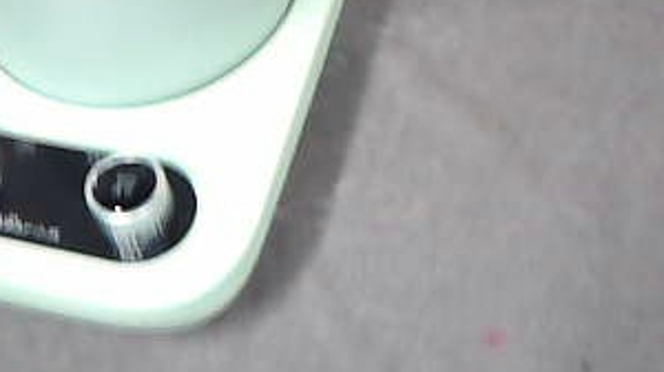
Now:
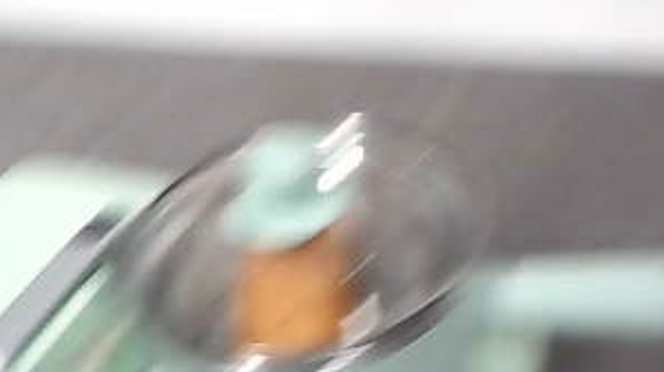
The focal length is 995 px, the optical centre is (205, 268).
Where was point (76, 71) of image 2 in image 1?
out of view
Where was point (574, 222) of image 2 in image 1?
out of view
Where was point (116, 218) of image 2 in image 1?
out of view
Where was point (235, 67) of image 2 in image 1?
out of view
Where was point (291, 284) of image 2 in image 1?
out of view
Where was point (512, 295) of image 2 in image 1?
out of view
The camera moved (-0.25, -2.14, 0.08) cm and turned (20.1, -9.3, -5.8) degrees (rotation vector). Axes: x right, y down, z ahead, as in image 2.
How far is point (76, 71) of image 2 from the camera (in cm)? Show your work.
Match in image 1: out of view, so can't triangulate
Depth ~ 92.4 cm
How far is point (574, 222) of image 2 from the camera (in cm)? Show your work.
Match in image 1: out of view, so can't triangulate
Depth ~ 62.4 cm
